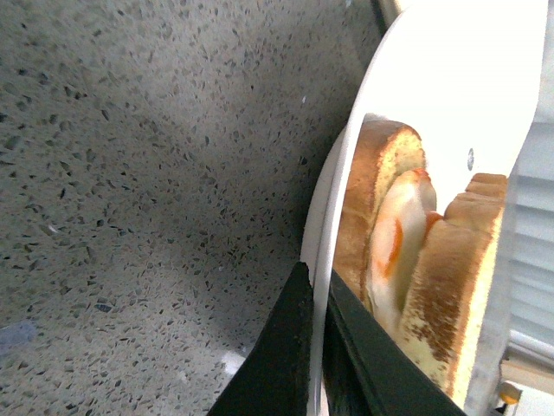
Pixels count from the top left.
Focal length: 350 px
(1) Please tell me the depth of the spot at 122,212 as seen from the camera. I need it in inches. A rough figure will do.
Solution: 4
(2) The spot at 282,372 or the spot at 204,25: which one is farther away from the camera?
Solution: spot at 204,25
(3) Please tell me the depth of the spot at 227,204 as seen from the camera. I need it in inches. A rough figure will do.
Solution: 5
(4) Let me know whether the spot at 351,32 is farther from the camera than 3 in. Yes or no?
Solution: yes
